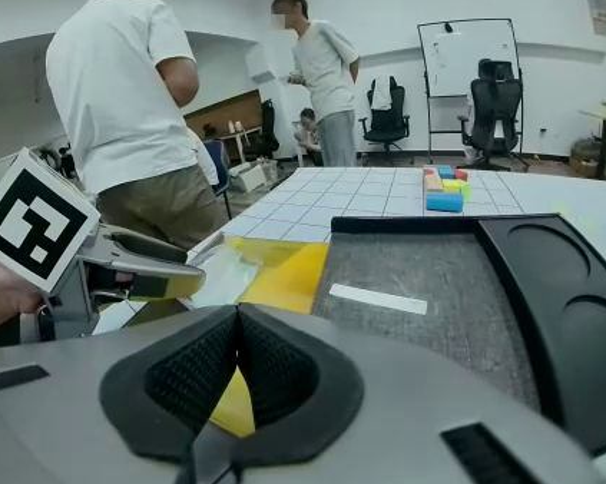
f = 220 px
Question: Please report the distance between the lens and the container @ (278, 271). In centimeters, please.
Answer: About 28 cm

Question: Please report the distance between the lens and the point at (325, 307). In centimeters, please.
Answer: About 16 cm

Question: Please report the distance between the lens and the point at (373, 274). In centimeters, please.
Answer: About 18 cm

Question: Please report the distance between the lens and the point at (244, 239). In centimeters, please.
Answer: About 28 cm

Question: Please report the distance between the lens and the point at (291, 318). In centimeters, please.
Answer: About 10 cm

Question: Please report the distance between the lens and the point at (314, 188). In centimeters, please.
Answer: About 52 cm

